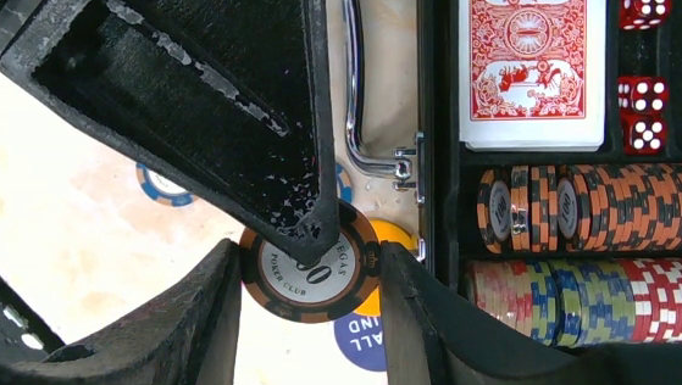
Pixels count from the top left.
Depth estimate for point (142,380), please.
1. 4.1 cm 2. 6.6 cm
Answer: 2.
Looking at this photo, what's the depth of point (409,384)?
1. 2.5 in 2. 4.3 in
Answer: 2.
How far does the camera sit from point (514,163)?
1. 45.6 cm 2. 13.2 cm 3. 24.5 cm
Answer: 3.
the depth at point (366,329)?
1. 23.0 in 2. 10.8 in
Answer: 2.
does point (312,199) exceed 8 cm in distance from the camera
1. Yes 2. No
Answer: 1.
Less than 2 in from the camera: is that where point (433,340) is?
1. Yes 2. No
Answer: 2.
